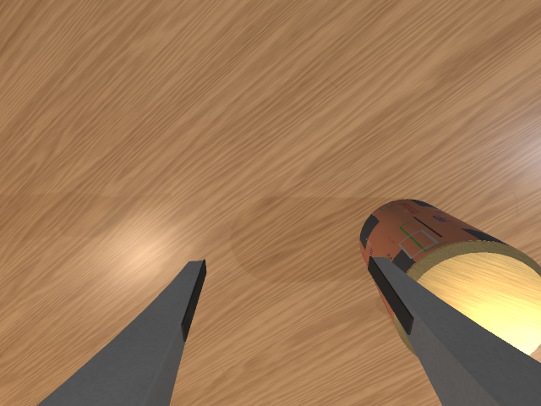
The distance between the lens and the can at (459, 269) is 13 cm.
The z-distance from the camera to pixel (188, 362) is 30 cm.
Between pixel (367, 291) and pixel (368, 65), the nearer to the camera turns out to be pixel (368, 65).
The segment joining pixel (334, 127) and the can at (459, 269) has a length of 14 cm.
